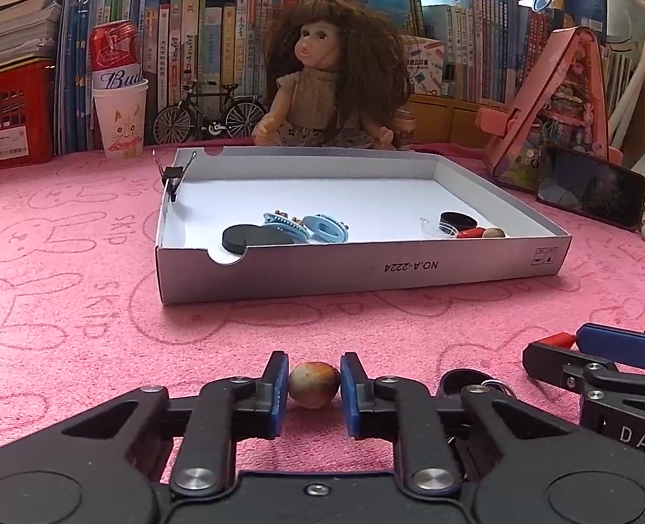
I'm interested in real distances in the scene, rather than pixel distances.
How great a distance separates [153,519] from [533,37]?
0.880 meters

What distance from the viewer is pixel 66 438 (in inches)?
2.45

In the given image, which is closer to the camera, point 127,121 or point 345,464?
point 345,464

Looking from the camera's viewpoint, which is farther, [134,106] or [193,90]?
[193,90]

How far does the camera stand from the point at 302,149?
16.64 inches

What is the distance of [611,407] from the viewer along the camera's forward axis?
0.109 m

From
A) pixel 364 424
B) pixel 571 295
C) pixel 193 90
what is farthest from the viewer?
pixel 193 90

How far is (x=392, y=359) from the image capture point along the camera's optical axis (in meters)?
0.197

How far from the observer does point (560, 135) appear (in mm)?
469

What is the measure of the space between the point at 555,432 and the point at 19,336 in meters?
0.238

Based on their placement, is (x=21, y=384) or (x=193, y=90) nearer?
(x=21, y=384)

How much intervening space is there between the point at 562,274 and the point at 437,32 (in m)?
0.507

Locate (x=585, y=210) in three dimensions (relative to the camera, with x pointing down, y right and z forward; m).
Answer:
(-0.068, 0.347, 0.451)

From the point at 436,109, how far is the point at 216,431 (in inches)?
25.70

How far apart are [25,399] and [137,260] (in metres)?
0.132

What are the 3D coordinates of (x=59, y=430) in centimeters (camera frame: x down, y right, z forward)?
(3.5, -5.5, 6.6)

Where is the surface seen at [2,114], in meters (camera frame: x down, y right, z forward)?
(-0.210, -0.450, 0.409)

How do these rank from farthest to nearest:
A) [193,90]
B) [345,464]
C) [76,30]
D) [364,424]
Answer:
[193,90]
[76,30]
[345,464]
[364,424]

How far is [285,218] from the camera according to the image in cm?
28.9

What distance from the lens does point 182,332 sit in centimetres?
19.8

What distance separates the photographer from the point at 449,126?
0.641m

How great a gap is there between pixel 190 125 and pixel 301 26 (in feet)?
0.679

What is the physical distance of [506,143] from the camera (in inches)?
19.23
